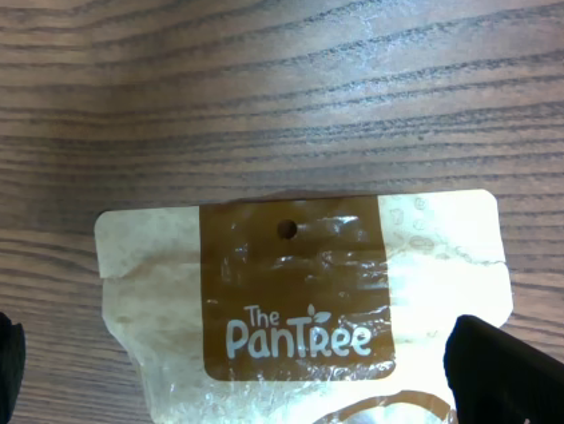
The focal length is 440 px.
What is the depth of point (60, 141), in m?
0.172
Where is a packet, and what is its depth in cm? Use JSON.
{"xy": [284, 304], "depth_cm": 16.1}
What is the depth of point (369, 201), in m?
0.168
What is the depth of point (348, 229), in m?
0.164
